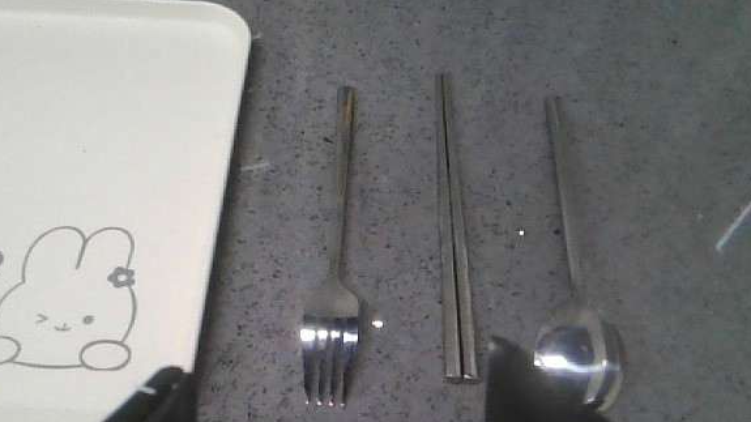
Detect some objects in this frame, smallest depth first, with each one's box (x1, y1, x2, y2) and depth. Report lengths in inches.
metal chopstick: [436, 72, 479, 383], 10.7 in
metal spoon: [534, 97, 624, 410], 10.9 in
metal fork: [300, 86, 359, 408], 11.1 in

